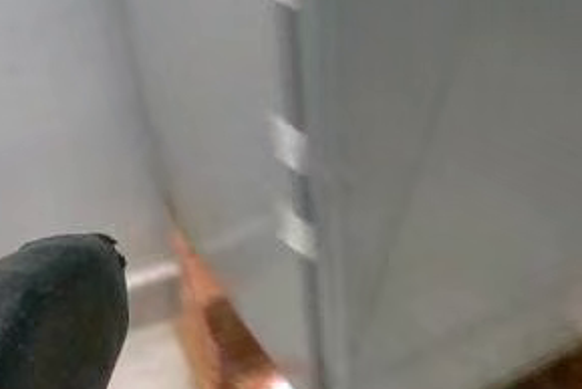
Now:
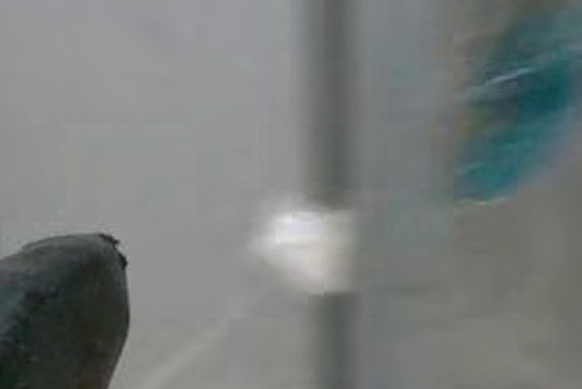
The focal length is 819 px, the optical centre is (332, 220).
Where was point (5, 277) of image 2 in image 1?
on the gripper
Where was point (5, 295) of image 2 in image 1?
on the gripper
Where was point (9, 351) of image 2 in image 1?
on the gripper
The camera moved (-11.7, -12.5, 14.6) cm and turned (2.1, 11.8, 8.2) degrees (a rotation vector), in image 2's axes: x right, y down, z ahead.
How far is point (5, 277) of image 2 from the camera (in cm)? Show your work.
Same point in image 1: it moves with the camera, so can't triangulate
Depth by eye ≈ 7.9 cm
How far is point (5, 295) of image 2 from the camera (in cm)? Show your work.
Same point in image 1: it moves with the camera, so can't triangulate
Depth by eye ≈ 7.5 cm
